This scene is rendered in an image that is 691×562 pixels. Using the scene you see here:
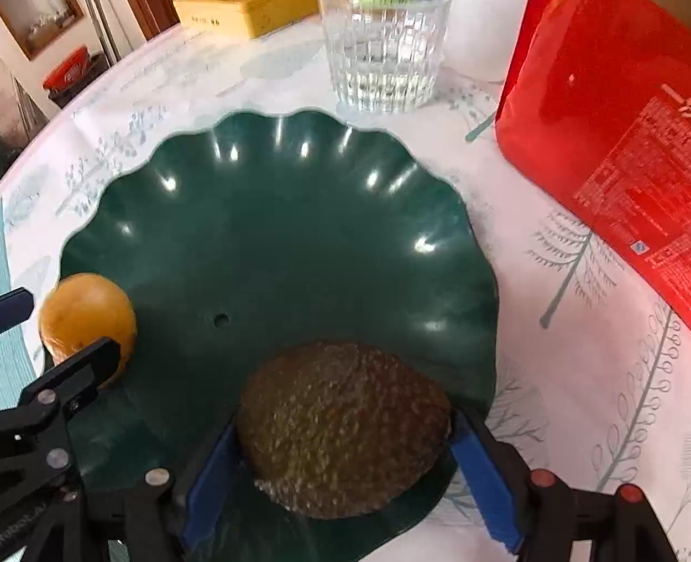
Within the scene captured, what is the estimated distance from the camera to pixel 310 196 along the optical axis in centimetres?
17.5

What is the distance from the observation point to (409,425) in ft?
0.274

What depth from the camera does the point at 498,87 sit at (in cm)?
22.6

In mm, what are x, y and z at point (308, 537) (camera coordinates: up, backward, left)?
(-100, -104, 15)

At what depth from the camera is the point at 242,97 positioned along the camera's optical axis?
0.230 meters

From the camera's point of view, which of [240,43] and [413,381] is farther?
[240,43]

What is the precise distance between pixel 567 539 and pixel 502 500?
2.1 cm

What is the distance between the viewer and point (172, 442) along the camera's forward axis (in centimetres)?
13.2

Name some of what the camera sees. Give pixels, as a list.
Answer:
- glossy red bag (639, 148)
- ribbed clear glass (382, 43)

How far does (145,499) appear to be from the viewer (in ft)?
0.183

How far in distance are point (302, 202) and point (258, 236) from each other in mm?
29

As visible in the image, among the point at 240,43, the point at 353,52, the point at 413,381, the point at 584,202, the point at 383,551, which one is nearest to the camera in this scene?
the point at 413,381

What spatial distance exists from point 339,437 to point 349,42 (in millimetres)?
211

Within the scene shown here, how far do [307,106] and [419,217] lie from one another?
13.0 centimetres

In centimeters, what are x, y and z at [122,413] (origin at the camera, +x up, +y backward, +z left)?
(-6.5, -13.8, 11.7)

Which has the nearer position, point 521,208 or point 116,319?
point 116,319

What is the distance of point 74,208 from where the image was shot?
0.204 meters

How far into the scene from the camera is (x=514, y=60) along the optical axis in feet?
0.454
